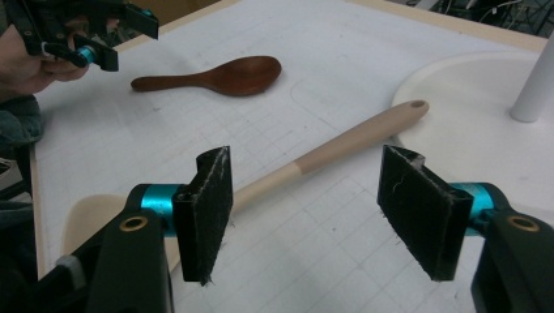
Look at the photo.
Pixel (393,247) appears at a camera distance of 19 centimeters.
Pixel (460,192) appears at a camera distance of 7 centimeters.
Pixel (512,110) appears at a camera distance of 23 centimeters.
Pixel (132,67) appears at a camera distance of 45 centimeters.
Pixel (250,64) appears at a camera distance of 37 centimeters.
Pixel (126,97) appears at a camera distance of 39 centimeters.
